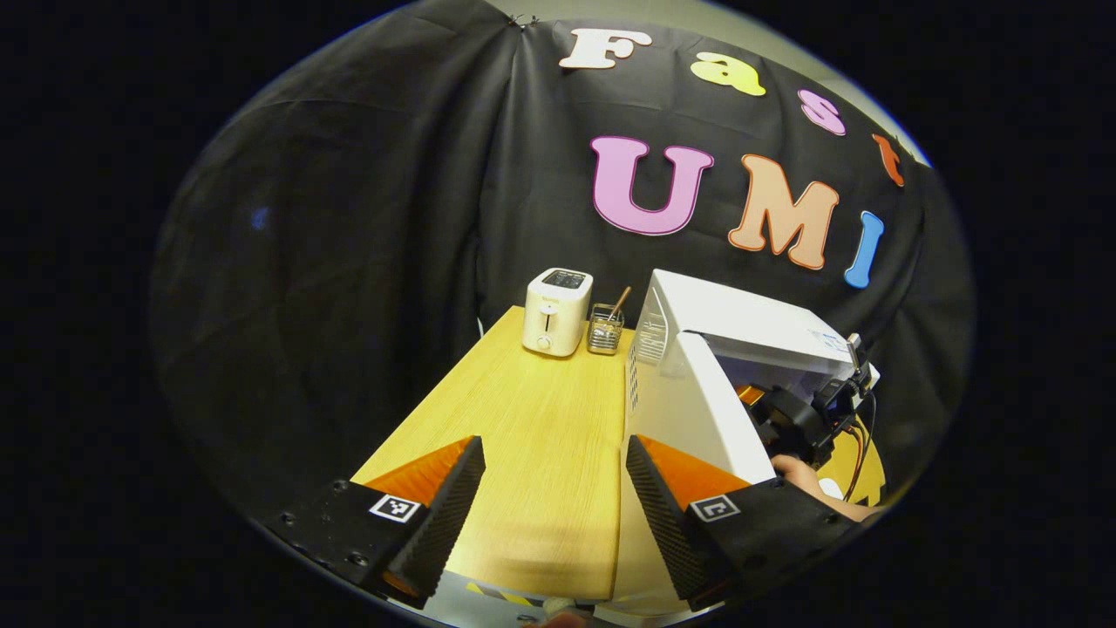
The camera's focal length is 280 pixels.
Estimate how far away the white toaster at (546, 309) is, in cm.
57.4
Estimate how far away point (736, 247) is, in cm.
59.1
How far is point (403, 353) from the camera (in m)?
0.581
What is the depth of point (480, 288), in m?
0.811
